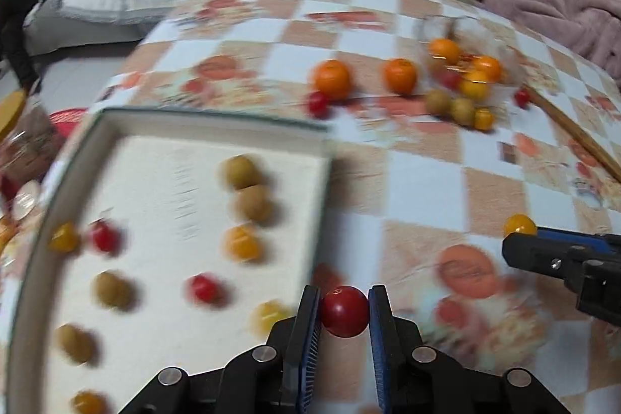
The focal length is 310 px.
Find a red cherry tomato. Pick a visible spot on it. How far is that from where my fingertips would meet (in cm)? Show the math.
Where the fingertips would meet: pixel (344, 295), depth ≈ 13.1 cm
Red cherry tomato: pixel (343, 308), depth ≈ 10.9 cm
Ahead = object depth − fingertip depth = 10.9 − 13.1 = -2.2 cm
Right of the fingertips ≈ 0.0 cm
Down from the fingertips ≈ -0.1 cm
Distance = √(ahead² + right² + down²) = √((-2.2)² + 0.0² + (-0.1)²) = 2.2 cm
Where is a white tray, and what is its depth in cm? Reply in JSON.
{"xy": [145, 169], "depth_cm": 21.2}
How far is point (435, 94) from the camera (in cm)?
26.0
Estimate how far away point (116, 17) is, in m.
0.730
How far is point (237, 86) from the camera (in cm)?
26.7
